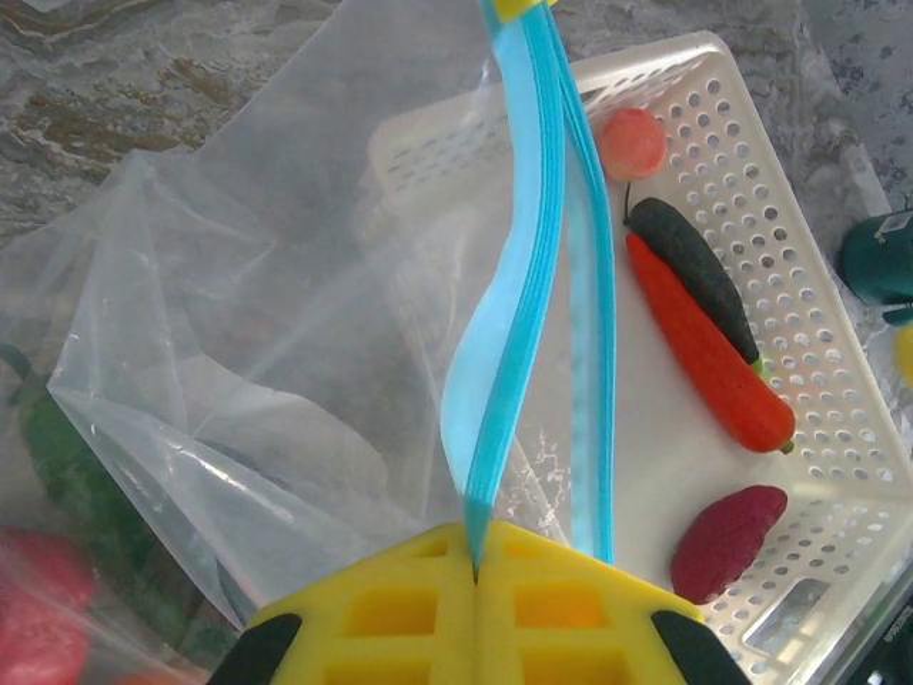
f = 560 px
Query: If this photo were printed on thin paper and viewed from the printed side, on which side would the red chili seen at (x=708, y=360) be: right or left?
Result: right
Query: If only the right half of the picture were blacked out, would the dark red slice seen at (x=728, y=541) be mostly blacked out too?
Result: yes
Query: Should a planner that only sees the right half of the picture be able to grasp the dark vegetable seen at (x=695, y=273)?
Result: yes
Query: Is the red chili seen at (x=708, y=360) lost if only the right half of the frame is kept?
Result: no
